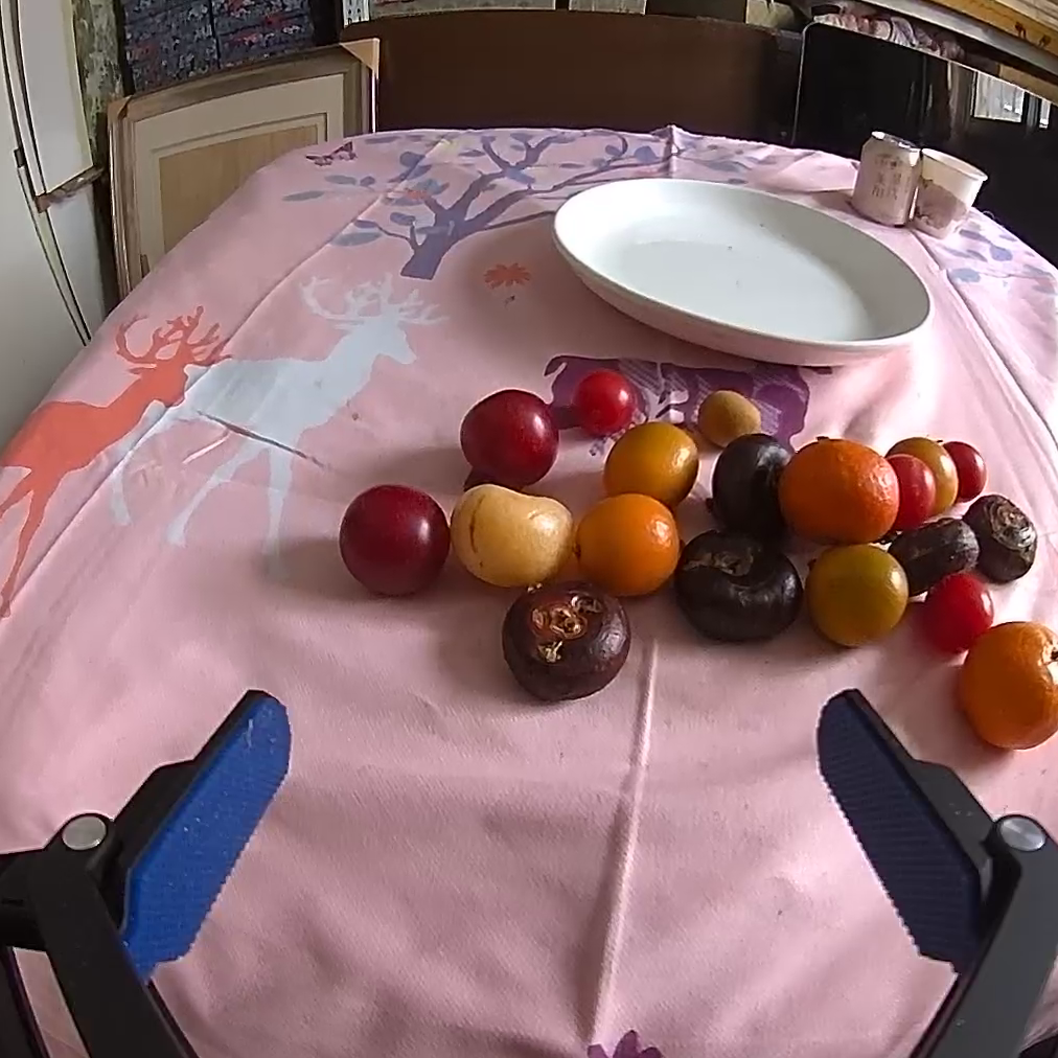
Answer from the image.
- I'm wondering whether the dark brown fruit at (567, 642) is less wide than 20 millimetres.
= no
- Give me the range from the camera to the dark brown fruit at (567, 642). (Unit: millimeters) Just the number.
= 195
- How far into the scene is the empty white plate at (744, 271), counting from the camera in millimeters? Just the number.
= 408
